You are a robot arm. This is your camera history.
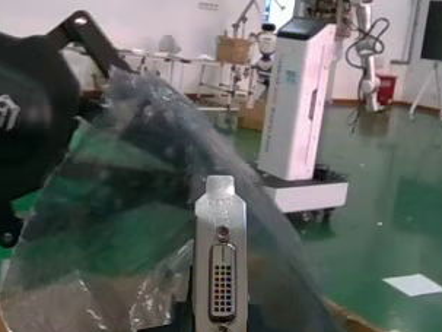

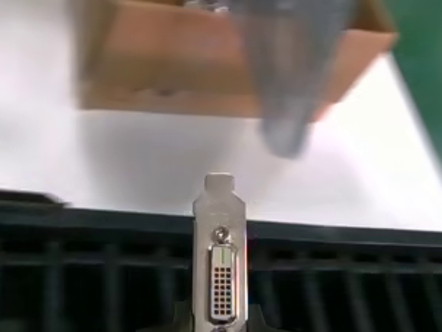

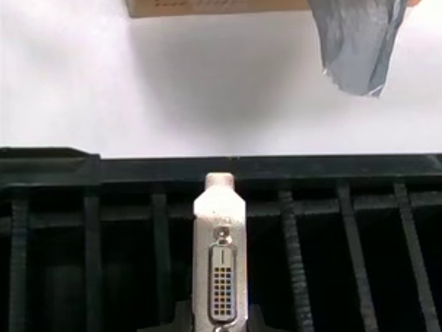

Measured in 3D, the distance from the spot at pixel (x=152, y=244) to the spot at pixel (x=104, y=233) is 1.1 in.
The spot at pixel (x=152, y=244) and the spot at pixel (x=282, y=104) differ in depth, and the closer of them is the spot at pixel (x=152, y=244).
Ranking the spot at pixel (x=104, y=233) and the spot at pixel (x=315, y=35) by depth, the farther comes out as the spot at pixel (x=315, y=35).
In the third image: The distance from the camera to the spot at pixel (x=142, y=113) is 19.3 in.
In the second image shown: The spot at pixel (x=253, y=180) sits 25.3 in from the camera.
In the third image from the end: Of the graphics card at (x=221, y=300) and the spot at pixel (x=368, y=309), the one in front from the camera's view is the graphics card at (x=221, y=300).
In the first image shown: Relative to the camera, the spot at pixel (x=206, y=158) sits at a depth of 7.3 in.
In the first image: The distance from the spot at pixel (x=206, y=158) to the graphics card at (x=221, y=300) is 2.3 in.
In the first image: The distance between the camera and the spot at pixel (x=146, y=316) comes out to 7.1 in.
